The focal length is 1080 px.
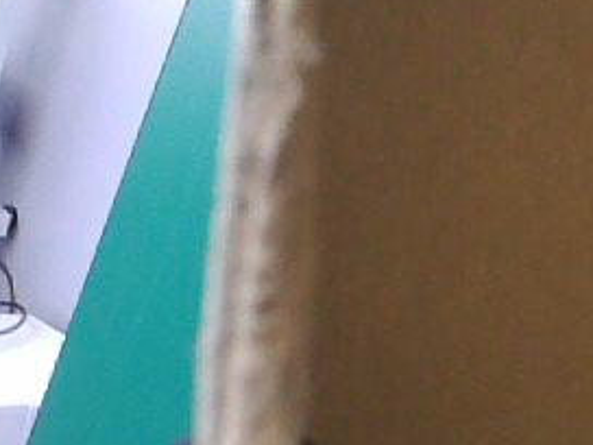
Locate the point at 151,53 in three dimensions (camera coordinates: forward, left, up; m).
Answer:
(1.917, 0.259, 0.303)

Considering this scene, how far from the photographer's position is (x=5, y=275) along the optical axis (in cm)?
221.6

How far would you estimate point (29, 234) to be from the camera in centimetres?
217.1

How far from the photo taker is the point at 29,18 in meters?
2.24

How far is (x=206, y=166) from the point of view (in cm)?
52.0

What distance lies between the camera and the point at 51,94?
7.054ft

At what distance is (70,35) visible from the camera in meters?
2.11

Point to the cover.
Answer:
[550,201]

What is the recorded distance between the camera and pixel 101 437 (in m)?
0.56

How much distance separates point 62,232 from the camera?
208.5 cm

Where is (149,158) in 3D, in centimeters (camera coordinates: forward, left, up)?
(55.2, 7.6, 3.3)
